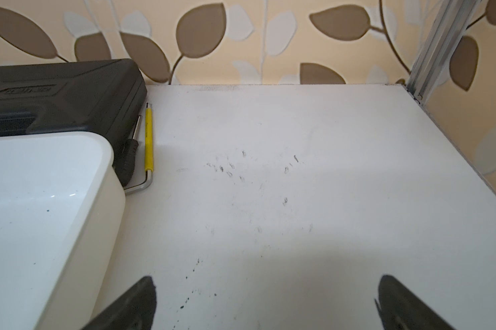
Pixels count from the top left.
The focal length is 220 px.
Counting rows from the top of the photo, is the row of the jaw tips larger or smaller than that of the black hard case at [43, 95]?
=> larger
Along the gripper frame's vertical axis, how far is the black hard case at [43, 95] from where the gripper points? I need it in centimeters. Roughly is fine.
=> up by 4 centimeters
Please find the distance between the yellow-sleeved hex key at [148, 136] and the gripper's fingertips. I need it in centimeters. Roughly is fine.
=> 29 centimeters
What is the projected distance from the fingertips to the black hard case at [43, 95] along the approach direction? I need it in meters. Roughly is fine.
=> 0.22 meters
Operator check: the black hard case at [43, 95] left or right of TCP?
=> left
